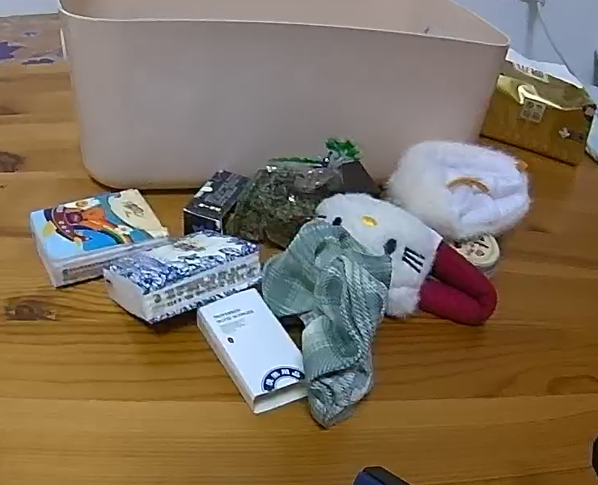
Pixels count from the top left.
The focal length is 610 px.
- camera range to the spot at x=349, y=170: 377 mm.
- distance from camera to the beige plastic bin near x=268, y=65: 328 mm.
- the colourful box near x=97, y=232 depth (from camera): 302 mm.
- estimated depth of the green checked cloth near x=332, y=307: 235 mm.
- the white fluffy pouch near x=460, y=188 depth from viewpoint: 350 mm.
- farthest of the white box near x=248, y=351 and the gold packet near x=539, y=116: The gold packet.
